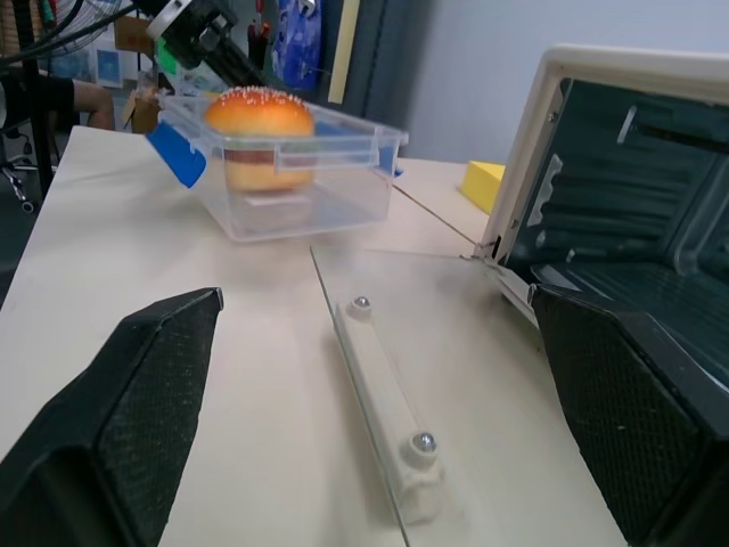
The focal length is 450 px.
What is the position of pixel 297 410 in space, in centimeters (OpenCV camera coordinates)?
(-3.0, 6.8, 21.8)

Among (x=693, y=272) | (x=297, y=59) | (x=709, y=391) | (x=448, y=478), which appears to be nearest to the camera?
(x=709, y=391)

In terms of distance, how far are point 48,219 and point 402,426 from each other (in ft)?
1.045

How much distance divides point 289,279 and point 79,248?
151 mm

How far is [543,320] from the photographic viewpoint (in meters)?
0.096

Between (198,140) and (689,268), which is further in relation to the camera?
(689,268)

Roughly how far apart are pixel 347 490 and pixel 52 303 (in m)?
0.201

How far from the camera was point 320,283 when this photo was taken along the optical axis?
0.340m

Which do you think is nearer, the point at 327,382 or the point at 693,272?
the point at 327,382

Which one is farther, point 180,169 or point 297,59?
point 297,59

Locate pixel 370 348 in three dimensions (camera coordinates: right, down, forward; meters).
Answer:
(0.006, 0.040, 0.235)

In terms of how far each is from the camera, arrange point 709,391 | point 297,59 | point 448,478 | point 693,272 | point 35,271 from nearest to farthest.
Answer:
point 709,391
point 448,478
point 35,271
point 693,272
point 297,59

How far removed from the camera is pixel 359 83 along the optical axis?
1053 millimetres

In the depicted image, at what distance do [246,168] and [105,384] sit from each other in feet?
0.855

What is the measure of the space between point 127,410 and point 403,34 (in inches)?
45.16

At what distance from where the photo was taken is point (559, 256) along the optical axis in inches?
14.35

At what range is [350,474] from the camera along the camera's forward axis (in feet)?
0.623

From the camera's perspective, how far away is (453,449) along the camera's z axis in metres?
0.212

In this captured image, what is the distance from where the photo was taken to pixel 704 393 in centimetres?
5.9

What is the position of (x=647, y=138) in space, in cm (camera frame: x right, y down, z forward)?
(21.6, -9.9, 33.1)

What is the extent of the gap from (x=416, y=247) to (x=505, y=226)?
0.360 ft

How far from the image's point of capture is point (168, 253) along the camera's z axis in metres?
0.337

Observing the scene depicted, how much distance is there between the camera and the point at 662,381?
63 millimetres
